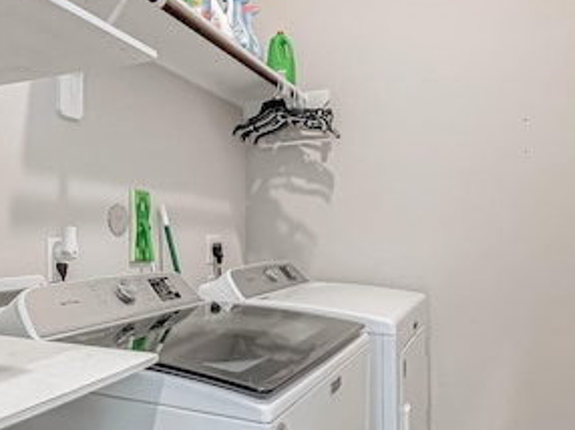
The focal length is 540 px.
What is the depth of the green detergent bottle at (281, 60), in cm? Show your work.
Endpoints: (281, 30), (282, 76)
Physical size ≈ 20.8 cm
Size in the image = sqrt((282 - 281)^2 + (76 - 30)^2) = 46 px
Distance = focal length * physical size / size in the image = 540 * 20.8 / 46 = 244.2 cm
